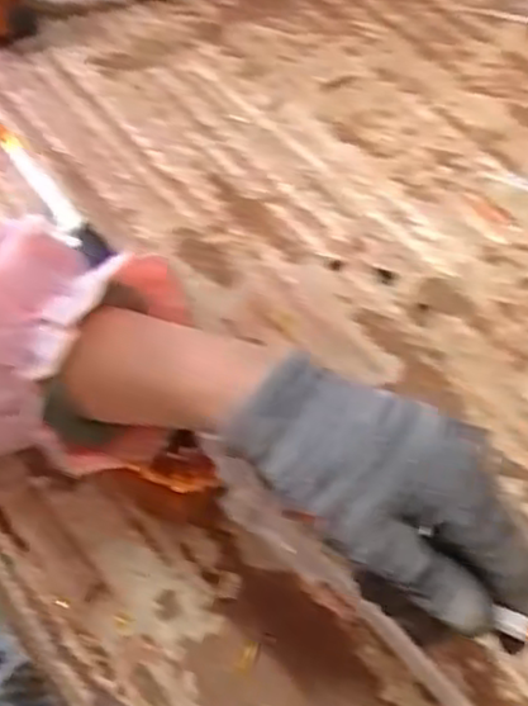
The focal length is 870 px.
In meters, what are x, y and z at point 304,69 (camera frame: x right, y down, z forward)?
(0.029, -0.204, 0.634)

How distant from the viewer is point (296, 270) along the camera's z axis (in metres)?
0.521

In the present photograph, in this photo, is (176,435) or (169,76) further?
(169,76)

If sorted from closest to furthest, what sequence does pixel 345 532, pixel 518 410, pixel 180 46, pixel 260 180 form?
pixel 345 532 < pixel 518 410 < pixel 260 180 < pixel 180 46

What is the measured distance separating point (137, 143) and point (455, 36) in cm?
25.9

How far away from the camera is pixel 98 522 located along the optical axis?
42.1cm

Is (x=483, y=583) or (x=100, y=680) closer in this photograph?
(x=483, y=583)

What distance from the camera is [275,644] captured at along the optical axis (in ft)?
1.265

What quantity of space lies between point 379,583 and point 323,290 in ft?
0.703

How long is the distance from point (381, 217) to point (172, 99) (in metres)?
0.172

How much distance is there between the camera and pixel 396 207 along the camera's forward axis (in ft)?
1.827

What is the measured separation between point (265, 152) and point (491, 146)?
0.500 feet

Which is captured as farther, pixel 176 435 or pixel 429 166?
pixel 429 166

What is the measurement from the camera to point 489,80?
24.82 inches

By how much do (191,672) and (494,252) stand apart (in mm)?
308

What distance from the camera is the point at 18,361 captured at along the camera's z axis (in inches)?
13.53

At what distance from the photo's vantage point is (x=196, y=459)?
1.281 feet

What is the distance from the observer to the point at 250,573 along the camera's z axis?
15.99 inches

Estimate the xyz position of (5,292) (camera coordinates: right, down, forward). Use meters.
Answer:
(-0.106, -0.025, 0.357)

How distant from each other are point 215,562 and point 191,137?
0.300m

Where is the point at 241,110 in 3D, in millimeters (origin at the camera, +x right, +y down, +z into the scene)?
(-16, -165, 603)

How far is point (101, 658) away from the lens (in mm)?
382

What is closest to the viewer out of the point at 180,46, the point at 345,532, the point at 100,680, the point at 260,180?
the point at 345,532
